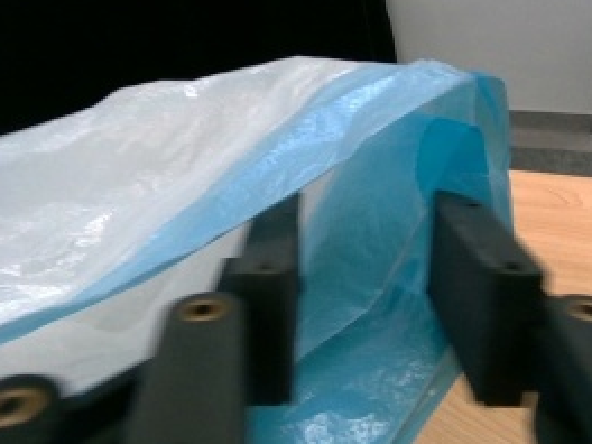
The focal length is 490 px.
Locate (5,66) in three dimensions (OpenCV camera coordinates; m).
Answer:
(-0.622, -0.336, 1.066)

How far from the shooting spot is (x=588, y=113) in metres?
1.61

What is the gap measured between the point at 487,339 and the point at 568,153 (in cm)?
176.4

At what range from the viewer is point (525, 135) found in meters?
1.73

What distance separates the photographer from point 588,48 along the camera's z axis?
149.8 cm

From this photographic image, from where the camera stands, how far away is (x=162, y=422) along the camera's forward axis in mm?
52

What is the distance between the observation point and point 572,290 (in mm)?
349

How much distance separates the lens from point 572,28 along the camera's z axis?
149.0cm

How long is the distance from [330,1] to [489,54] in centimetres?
61.5

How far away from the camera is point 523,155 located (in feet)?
5.38

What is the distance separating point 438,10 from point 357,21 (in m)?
0.34

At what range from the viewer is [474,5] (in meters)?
1.62

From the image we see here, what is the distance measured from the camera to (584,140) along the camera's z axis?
1587 mm

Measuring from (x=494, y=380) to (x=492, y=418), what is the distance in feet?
0.82

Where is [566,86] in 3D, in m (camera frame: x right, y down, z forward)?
(0.926, -0.465, 1.598)

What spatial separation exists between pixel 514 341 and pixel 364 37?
1694 millimetres

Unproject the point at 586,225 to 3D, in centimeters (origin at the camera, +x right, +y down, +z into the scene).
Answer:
(24.6, 0.3, 39.8)
